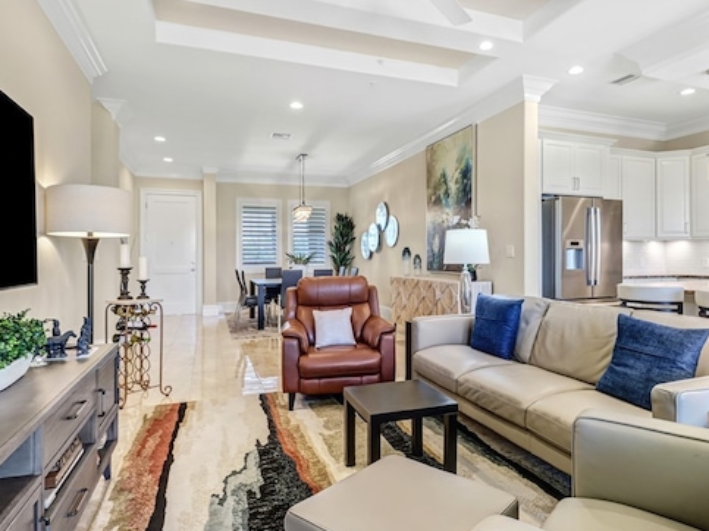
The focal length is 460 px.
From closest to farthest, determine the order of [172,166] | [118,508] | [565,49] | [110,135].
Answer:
[118,508], [565,49], [110,135], [172,166]

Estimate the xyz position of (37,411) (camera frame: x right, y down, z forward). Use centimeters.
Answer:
(-96, 45, 147)

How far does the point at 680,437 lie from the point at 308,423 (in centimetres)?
236

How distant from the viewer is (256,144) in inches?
285

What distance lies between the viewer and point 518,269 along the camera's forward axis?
4.53 metres

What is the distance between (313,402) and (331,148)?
191 inches

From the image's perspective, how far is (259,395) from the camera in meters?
3.79

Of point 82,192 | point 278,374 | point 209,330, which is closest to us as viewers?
point 82,192

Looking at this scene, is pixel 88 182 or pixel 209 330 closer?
pixel 88 182

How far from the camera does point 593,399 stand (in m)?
2.18

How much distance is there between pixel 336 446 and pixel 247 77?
11.3 ft

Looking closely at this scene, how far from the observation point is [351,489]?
1.46 meters

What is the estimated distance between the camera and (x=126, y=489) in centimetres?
232

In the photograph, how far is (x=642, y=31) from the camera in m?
3.42

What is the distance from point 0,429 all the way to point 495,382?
7.16ft

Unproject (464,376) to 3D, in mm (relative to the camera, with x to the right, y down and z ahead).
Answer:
(692, 692, 2803)

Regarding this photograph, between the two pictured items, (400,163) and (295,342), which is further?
(400,163)

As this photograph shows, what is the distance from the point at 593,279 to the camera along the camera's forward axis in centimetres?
469

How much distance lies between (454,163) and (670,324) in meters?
3.77

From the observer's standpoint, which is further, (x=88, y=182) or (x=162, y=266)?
(x=162, y=266)

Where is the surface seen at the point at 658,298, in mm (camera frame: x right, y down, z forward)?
(2740, 297, 3937)

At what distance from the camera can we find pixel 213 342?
620 centimetres

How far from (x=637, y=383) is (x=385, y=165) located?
20.7ft
